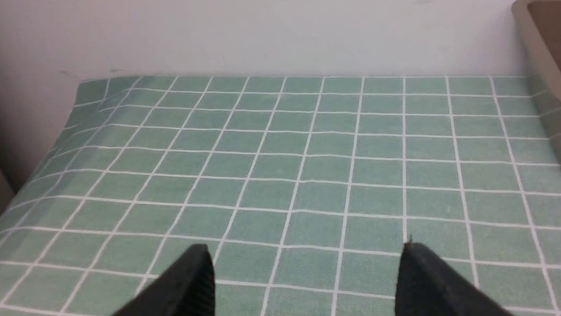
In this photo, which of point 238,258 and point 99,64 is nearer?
point 238,258

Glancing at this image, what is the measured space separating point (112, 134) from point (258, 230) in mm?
222

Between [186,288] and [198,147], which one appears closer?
[186,288]

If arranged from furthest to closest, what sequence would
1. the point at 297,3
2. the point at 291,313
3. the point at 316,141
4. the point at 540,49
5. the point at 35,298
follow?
the point at 297,3 > the point at 316,141 > the point at 540,49 > the point at 35,298 > the point at 291,313

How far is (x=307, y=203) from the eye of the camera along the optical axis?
15.85 inches

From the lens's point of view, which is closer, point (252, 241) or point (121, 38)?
point (252, 241)

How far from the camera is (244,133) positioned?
0.493 metres

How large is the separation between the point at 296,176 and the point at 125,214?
0.150 m

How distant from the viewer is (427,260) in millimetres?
102

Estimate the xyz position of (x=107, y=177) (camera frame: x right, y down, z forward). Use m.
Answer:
(-0.162, 0.018, 0.454)

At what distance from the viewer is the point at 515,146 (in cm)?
43.8

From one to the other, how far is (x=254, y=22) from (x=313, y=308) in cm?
35.6

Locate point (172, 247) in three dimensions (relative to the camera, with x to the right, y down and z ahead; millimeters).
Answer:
(-84, 69, 376)

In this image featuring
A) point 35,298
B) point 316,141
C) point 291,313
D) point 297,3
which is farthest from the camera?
point 297,3

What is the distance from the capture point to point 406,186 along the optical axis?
0.409 m

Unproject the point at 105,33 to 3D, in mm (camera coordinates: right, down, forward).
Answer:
(-211, -150, 590)

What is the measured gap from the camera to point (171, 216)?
40.4 cm

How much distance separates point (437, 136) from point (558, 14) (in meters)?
0.184

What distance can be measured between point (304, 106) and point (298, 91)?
0.035 meters

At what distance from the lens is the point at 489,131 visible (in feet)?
1.513

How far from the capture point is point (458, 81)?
54.0cm

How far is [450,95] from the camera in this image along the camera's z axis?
1.696ft

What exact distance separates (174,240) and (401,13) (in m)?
0.350
